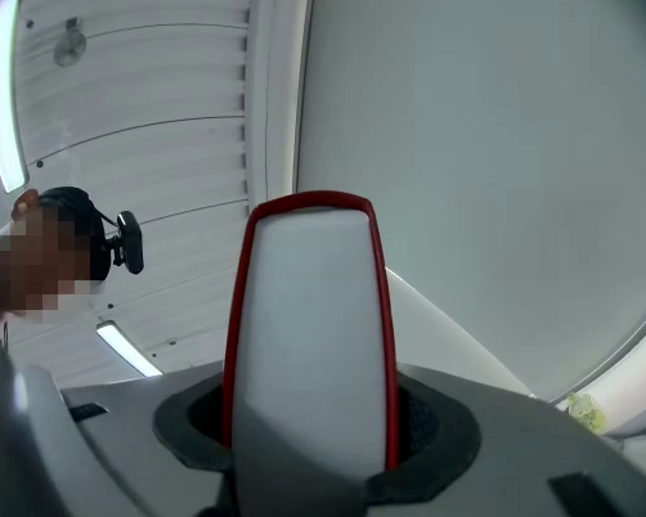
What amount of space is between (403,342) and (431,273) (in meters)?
0.568

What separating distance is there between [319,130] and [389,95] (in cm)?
55.3

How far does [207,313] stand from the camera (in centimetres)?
218.5

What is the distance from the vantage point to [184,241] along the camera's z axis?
61.19 inches

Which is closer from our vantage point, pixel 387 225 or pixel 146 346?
pixel 387 225

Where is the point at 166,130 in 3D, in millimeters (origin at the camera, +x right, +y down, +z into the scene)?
(-1110, -946, 1008)

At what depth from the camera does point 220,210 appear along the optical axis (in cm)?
164.2

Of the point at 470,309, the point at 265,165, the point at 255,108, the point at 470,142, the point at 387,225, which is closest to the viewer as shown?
the point at 470,142

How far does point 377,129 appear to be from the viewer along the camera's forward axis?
875 mm

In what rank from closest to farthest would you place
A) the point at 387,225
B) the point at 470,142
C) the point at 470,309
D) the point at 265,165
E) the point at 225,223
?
the point at 470,142 < the point at 470,309 < the point at 387,225 < the point at 265,165 < the point at 225,223

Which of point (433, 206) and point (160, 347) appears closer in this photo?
point (433, 206)

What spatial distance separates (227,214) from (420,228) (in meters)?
1.634

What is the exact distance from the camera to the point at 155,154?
1045 mm

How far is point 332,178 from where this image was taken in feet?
4.081

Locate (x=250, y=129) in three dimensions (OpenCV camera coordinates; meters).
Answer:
(-0.559, -1.030, 1.314)

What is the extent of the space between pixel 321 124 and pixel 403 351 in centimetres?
163.9

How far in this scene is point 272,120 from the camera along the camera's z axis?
4.152 feet

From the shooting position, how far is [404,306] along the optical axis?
1.106 meters

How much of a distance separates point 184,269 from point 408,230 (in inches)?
78.55

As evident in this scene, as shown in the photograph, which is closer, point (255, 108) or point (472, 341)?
point (472, 341)

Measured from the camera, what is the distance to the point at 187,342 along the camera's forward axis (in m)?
2.183

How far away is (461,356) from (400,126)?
120.8 cm

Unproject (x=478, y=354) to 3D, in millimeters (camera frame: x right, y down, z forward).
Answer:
(802, 480, 787)
